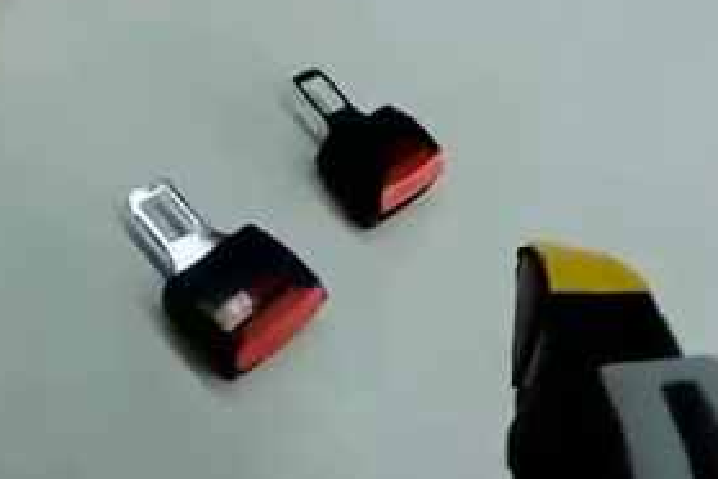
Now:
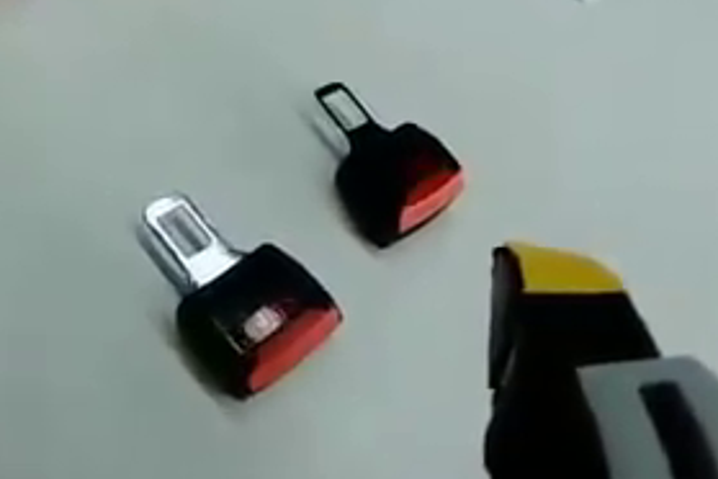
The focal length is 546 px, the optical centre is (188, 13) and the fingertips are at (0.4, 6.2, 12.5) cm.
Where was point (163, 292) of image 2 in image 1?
[149, 276]
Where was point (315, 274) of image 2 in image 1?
[298, 253]
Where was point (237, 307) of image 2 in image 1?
[221, 288]
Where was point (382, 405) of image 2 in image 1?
[370, 384]
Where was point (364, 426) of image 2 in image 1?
[350, 406]
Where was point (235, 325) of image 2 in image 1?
[219, 305]
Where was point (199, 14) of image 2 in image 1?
[178, 7]
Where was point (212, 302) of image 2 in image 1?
[196, 285]
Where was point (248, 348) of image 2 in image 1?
[234, 328]
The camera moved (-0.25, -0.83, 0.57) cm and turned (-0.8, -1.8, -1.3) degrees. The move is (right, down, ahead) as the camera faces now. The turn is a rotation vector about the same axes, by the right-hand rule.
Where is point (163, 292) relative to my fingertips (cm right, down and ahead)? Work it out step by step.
Same point in image 1: (149, 276)
Lens distortion: too large to triangulate
Depth by eye ~ 20.1 cm
Right of the camera ~ -1.0 cm
Down from the camera ~ 11.3 cm
Offset = (right, down, depth) - fingertips = (-1.0, 11.3, 20.1) - (0.4, 6.2, 12.5) = (-1.4, 5.1, 7.6) cm
Would closing now pinch that exact spot? no
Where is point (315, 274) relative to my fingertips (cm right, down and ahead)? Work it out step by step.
Same point in image 1: (298, 253)
Lens distortion: too large to triangulate
Depth by eye ~ 21.3 cm
Right of the camera ~ 5.5 cm
Down from the camera ~ 11.3 cm
Offset = (right, down, depth) - fingertips = (5.5, 11.3, 21.3) - (0.4, 6.2, 12.5) = (5.1, 5.1, 8.8) cm
Would closing now pinch that exact spot? no
